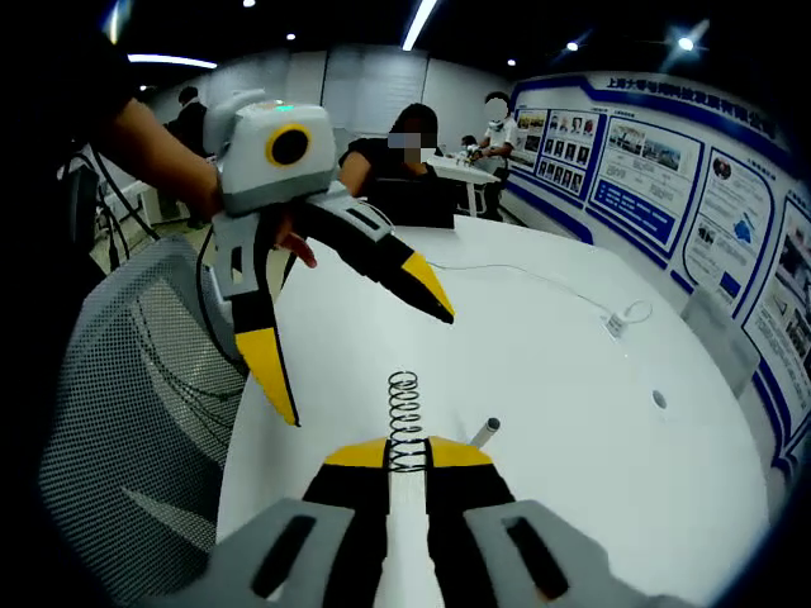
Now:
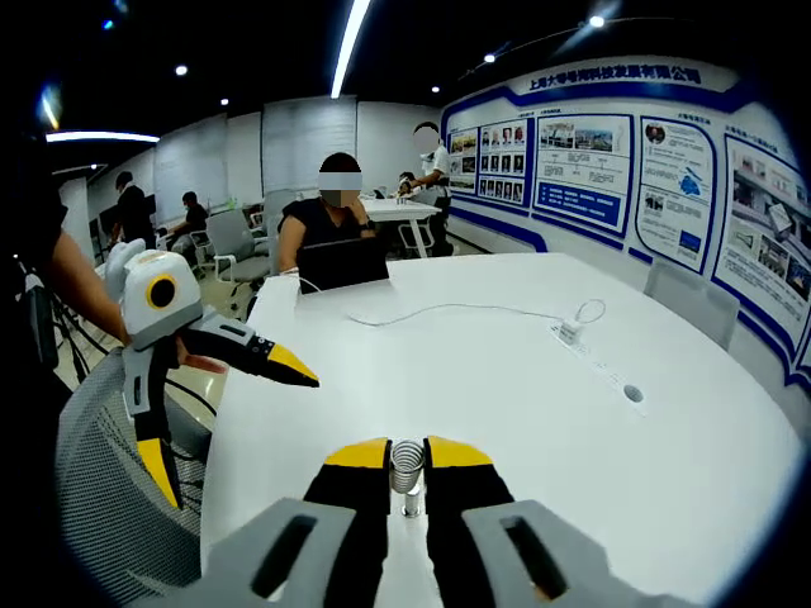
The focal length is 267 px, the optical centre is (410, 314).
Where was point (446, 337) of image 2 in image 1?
[509, 297]
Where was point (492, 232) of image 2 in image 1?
[542, 215]
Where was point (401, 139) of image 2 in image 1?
[468, 103]
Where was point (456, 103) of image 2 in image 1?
[530, 80]
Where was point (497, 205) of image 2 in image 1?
[553, 190]
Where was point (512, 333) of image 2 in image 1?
[567, 310]
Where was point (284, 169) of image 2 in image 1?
[344, 109]
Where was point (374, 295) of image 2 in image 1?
[439, 240]
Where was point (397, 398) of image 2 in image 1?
[462, 342]
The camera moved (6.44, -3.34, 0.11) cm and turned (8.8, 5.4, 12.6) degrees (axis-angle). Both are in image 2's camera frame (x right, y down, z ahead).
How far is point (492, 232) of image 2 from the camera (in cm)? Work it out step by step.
In image 1: (542, 215)
Lens distortion: too large to triangulate
Depth ≈ 341.0 cm
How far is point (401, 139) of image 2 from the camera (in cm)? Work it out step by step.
In image 1: (468, 103)
Lens distortion: too large to triangulate
Depth ≈ 401.2 cm
